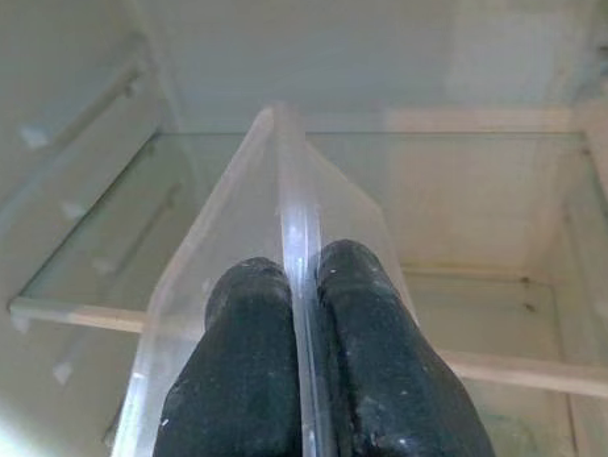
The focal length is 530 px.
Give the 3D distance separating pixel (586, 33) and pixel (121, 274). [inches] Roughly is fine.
~15 in

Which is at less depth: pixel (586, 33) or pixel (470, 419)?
Pixel (470, 419)

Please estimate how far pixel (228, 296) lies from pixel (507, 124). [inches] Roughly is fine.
~16 in

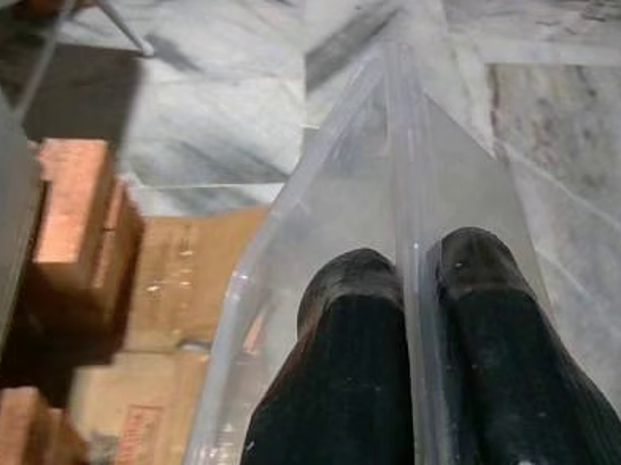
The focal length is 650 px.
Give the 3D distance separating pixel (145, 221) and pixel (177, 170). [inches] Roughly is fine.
~5 in

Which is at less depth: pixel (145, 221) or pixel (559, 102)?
Pixel (145, 221)

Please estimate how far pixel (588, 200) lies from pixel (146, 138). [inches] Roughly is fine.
~31 in

